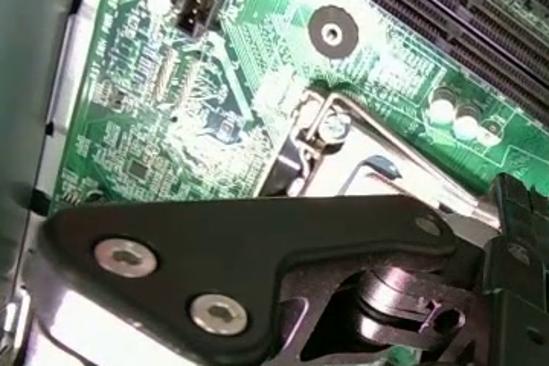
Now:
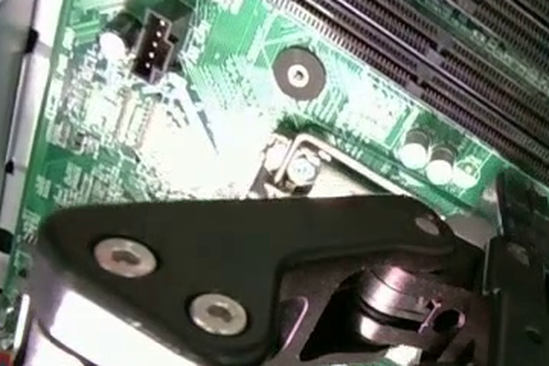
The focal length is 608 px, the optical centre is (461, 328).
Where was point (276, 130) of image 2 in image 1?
[310, 88]
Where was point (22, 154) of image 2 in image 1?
[62, 116]
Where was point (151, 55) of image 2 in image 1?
[194, 11]
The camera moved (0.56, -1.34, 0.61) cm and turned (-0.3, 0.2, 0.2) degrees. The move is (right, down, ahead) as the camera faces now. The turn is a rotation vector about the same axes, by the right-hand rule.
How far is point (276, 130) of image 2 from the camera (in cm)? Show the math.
Match in image 1: (310, 88)
Lens distortion: small
Without the rotation = (310, 88) rotated by (0.3, -0.2, -0.2) degrees = (307, 85)
Disparity in y = 85 − 130 = -45 px
Pixels from centre = 85 − 328 = -243 px
Depth = (focal length × move down − pixels from centre × move ahead) / disparity = (608 × (-1.34) − (-243) × 0.61) / (-45) = (-814.72 − (-148.23)) / (-45) = -666.49 / (-45) = 14.8 cm
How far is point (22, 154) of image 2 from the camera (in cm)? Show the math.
Match in image 1: (62, 116)
Lens distortion: too large to triangulate
Estimated depth ≈ 16.2 cm
